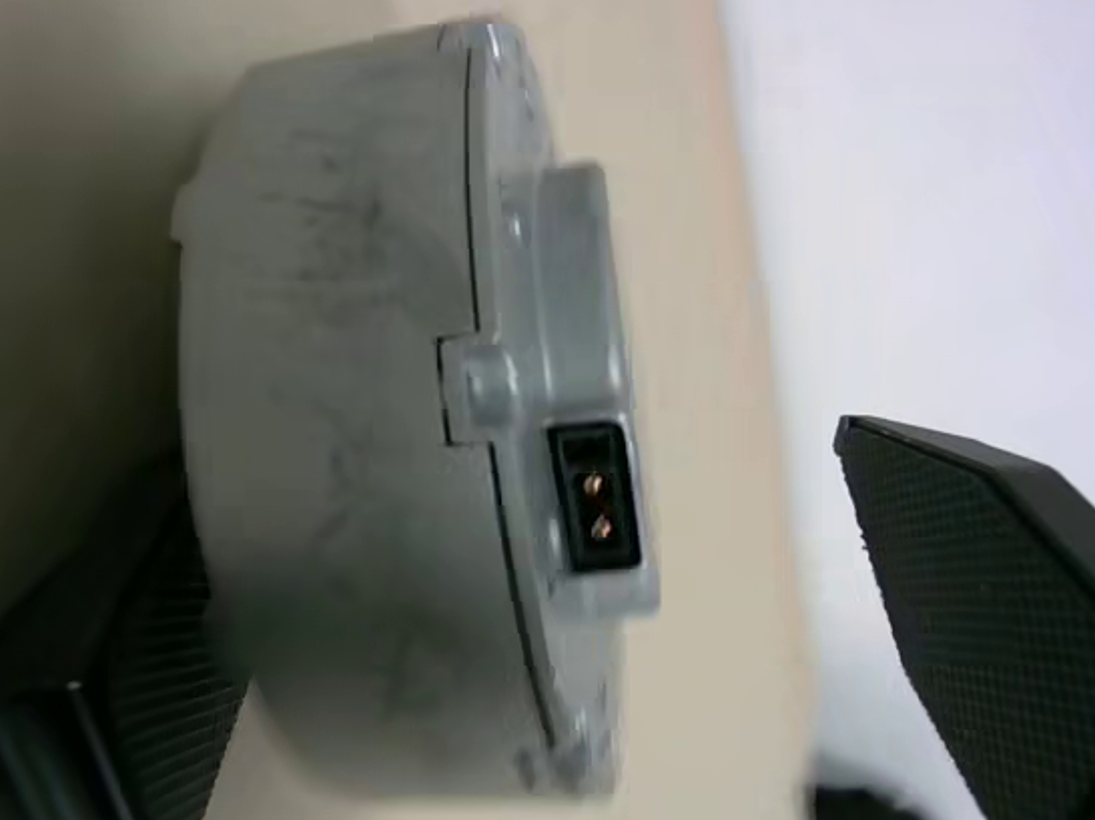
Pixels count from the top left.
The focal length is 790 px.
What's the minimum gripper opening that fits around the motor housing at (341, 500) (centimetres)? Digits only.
3.9
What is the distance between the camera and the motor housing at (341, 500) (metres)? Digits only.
0.063
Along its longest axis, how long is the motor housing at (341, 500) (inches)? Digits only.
2.9
